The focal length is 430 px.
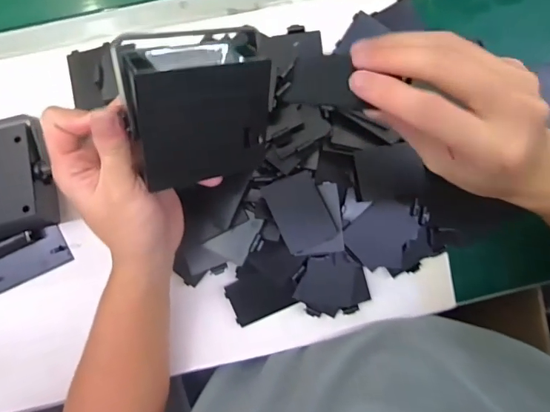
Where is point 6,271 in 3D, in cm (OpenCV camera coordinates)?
(-24.5, 6.0, 39.5)

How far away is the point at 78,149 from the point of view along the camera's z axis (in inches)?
11.12

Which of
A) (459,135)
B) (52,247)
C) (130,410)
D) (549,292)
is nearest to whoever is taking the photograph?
(459,135)

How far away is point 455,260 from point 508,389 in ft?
0.50

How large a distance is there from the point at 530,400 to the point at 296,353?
194 millimetres

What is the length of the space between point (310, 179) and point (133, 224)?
15.7cm

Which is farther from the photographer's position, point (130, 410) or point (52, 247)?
point (52, 247)

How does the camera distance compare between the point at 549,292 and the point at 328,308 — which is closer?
the point at 328,308

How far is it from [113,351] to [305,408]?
0.15 m

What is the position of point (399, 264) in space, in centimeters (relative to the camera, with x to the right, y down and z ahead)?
(11.4, 5.4, 39.8)

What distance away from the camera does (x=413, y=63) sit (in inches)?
8.54

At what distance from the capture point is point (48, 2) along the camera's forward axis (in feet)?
2.78

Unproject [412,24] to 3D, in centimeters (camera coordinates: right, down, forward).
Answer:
(12.5, -16.6, 39.6)

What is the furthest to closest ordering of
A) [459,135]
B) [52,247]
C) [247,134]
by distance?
[52,247] → [247,134] → [459,135]

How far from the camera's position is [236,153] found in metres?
0.29

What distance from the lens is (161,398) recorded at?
387 millimetres

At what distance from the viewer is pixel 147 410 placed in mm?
374

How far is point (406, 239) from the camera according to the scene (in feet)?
1.30

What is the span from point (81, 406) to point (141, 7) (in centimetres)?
34.8

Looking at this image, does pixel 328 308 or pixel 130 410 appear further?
pixel 328 308

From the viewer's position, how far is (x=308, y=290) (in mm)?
403

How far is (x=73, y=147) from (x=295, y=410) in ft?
0.78

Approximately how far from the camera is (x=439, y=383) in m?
0.30
